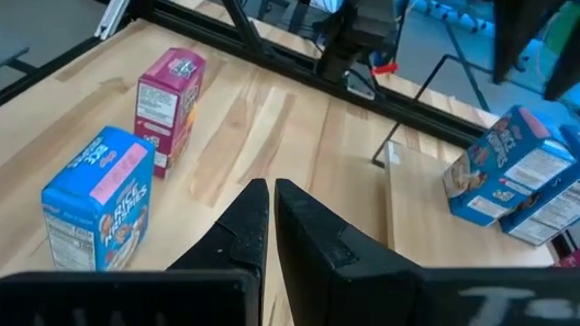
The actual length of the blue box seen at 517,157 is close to 12.8 cm.
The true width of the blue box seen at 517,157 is 7.6 cm.
